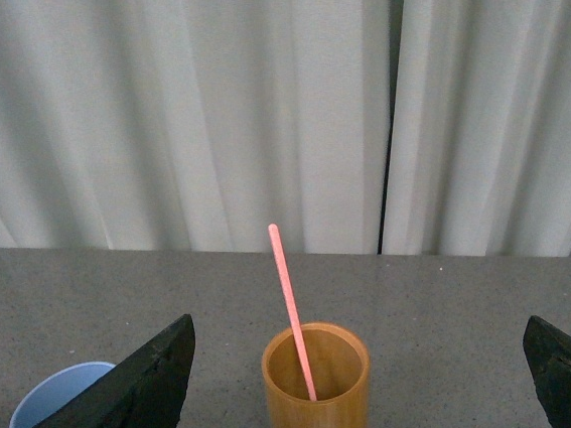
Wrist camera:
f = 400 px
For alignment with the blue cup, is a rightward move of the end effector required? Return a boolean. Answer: False
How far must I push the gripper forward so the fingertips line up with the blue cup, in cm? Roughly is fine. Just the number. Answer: 13
